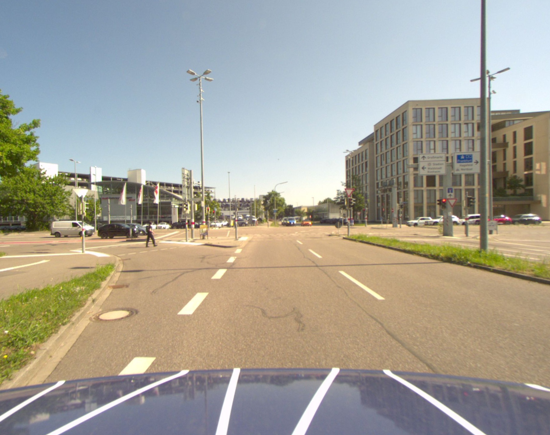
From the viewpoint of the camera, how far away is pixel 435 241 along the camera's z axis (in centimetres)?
2205

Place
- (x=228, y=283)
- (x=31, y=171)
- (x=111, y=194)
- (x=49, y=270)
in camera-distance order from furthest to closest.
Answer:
1. (x=111, y=194)
2. (x=31, y=171)
3. (x=49, y=270)
4. (x=228, y=283)

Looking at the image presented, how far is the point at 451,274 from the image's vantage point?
8.83 metres

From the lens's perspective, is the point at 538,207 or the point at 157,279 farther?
the point at 538,207

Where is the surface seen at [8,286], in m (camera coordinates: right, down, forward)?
(-7.03, 1.81, 6.79)

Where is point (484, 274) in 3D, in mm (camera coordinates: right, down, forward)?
(5295, 1481, 8324)

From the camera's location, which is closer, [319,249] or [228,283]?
[228,283]

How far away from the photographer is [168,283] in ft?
25.7

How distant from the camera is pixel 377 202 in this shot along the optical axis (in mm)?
84021

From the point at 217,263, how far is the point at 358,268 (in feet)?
16.8

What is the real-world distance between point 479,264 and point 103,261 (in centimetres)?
1386

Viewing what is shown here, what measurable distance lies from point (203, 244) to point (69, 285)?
13.4 meters

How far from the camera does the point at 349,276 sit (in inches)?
341

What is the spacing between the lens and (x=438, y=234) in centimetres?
3037

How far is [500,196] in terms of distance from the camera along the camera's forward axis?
7354 cm

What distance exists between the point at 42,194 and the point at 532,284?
204 ft

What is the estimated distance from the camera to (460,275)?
28.3 feet

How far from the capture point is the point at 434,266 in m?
10.2

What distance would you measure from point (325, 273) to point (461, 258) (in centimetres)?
441

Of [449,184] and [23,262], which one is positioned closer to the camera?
[23,262]

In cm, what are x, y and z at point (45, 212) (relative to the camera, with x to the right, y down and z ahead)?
(-4091, -91, 4704)

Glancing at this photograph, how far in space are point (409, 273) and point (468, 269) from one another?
1.55 m

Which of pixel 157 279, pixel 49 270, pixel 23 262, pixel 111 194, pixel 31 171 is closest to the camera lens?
pixel 157 279
